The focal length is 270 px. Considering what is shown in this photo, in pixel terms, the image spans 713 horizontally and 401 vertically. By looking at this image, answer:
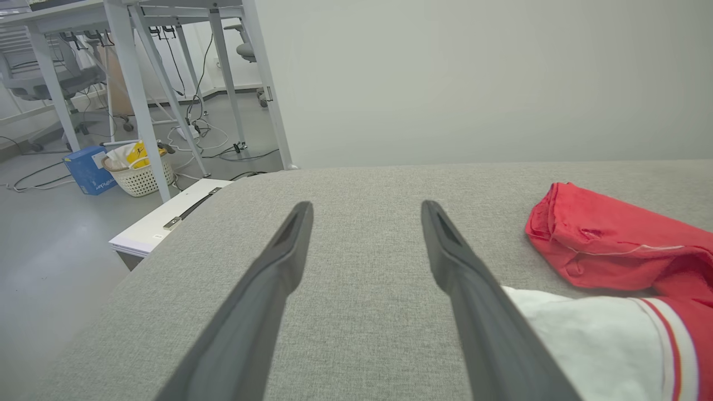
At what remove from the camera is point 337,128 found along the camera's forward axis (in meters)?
0.685

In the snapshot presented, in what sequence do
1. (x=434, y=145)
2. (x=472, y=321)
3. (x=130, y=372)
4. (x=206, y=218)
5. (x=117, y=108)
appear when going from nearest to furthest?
(x=472, y=321) < (x=130, y=372) < (x=206, y=218) < (x=434, y=145) < (x=117, y=108)

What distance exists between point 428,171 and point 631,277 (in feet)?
0.865

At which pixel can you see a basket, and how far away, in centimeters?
(136, 175), 121.8 centimeters

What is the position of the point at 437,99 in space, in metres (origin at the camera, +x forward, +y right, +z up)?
(0.604, 0.184, 0.206)

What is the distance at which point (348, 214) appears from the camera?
34.0 cm

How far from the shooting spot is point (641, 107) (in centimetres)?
54.1

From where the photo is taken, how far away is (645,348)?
0.154 metres

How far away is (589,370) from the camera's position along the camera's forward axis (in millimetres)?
160

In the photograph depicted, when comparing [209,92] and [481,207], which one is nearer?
[481,207]

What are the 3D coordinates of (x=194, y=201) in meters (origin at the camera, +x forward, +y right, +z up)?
(0.803, -0.480, -0.029)

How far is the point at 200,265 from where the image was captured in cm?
30.1

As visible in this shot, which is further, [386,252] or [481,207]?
[481,207]

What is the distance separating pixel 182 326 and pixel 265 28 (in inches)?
23.39

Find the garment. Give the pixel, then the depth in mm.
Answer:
[607, 245], 204 mm

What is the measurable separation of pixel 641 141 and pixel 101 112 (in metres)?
3.437

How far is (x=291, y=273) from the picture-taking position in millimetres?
80

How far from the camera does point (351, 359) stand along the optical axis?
0.197 meters

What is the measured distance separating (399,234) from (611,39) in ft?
1.920
